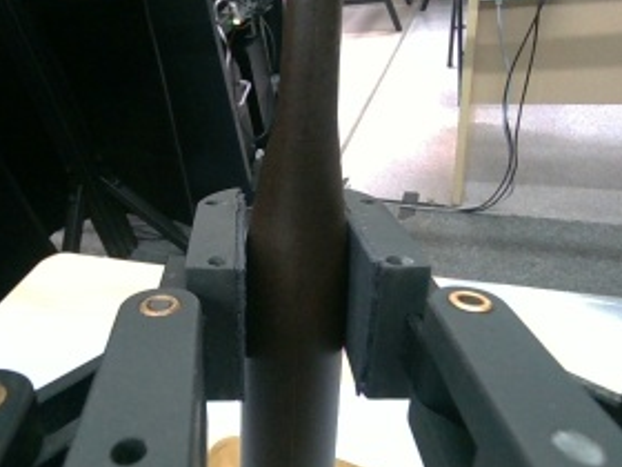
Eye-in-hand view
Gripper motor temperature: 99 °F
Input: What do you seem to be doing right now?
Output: I seem to be gripping a tall, dark object upright between my jaws over a table.
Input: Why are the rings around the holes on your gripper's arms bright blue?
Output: They're copper-coloured, not blue.
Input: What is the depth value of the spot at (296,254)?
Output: approx. 0.09m
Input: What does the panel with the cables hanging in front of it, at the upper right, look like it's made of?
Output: Wood or a wood-like board.
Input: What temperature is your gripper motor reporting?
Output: My gripper motor is reporting 99 °F.
